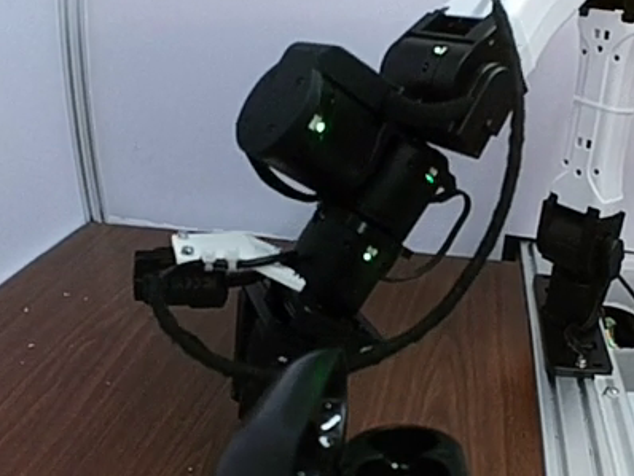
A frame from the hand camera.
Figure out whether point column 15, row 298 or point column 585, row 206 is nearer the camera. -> Point column 585, row 206
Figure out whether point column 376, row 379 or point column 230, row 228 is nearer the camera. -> Point column 376, row 379
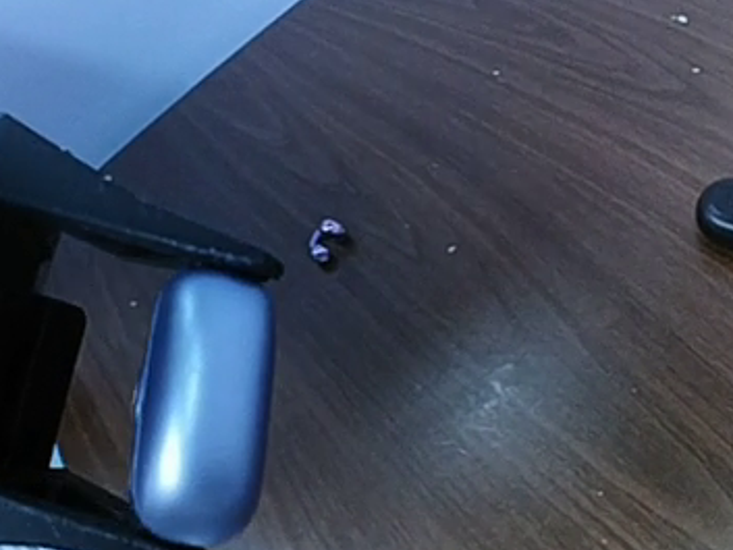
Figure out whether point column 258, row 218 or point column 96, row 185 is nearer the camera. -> Point column 96, row 185
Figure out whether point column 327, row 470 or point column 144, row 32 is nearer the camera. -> Point column 327, row 470
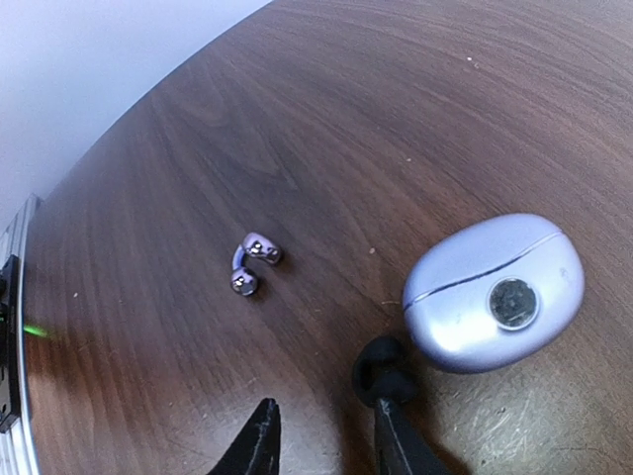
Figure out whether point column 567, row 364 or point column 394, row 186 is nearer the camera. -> Point column 567, row 364
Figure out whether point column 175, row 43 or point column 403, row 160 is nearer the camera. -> Point column 403, row 160
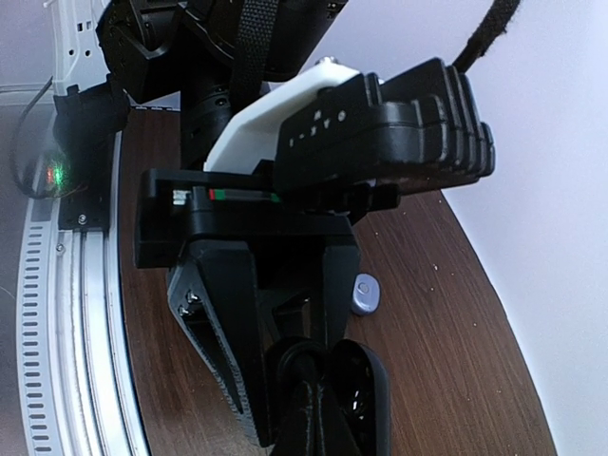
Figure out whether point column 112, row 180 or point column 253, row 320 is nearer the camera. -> Point column 253, row 320
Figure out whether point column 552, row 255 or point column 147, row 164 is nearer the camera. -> Point column 147, row 164
